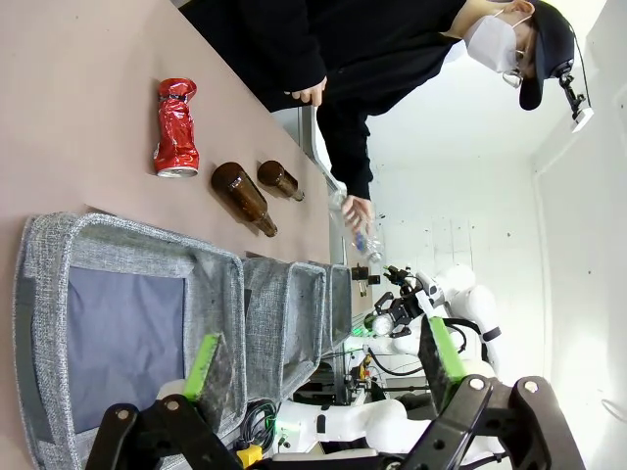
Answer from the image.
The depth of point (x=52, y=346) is 19 centimeters.
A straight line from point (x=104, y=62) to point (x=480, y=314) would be 96 centimeters long.
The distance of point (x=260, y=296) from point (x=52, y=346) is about 34 centimeters.
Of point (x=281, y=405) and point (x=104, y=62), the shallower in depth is point (x=104, y=62).
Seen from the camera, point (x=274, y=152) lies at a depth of 79 centimeters.
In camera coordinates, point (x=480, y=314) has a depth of 87 centimeters.
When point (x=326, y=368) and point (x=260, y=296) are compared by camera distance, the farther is point (x=326, y=368).
